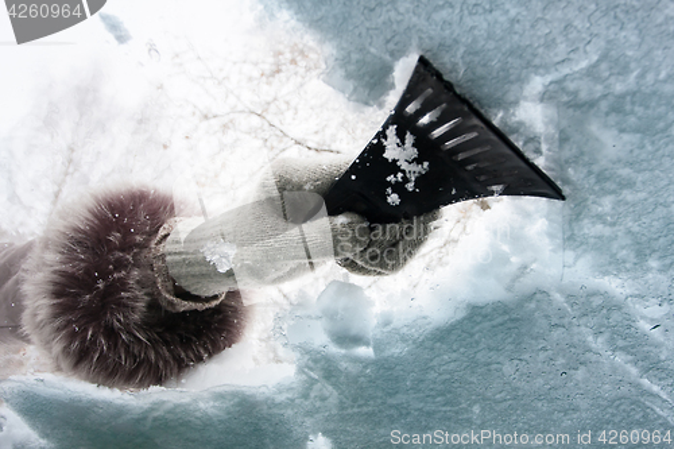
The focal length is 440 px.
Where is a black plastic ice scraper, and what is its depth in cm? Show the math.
Pixel: (433, 157)
Edge pixels: (330, 189), (516, 148)
Span in the image = sqrt((516 - 330)^2 + (189 - 148)^2) = 190 px
Actual span ≈ 11.0 cm
Distance from the camera = focal length * actual span / span in the image = 440 * 11.0 / 190 = 25.5 cm
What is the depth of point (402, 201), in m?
0.264
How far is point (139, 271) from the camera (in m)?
0.279
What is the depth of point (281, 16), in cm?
30.1
